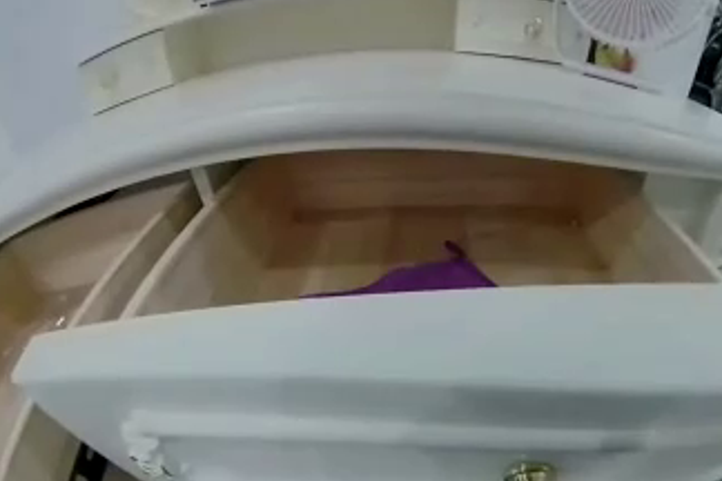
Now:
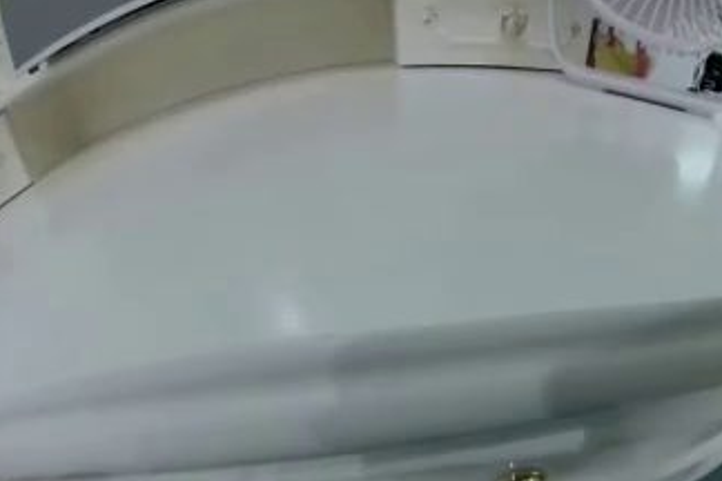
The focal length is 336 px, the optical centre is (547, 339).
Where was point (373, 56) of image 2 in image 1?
[437, 43]
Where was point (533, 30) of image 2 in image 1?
[545, 34]
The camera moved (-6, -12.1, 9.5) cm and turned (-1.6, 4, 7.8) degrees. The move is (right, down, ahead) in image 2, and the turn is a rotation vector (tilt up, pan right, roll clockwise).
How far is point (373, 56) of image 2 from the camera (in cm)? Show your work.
Match in image 1: (437, 43)
Lens distortion: too large to triangulate
Estimated depth ≈ 22.1 cm
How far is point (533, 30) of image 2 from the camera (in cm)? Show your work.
Match in image 1: (545, 34)
Lens distortion: too large to triangulate
Estimated depth ≈ 21.4 cm
